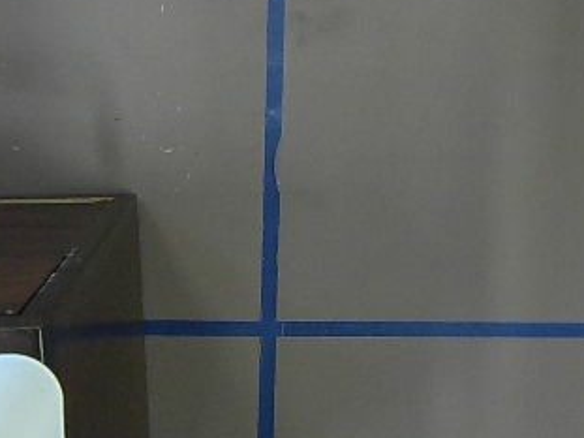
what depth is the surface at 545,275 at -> 54.5 cm or so.
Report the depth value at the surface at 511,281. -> Somewhere near 54.5 cm.
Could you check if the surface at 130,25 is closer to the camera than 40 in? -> Yes
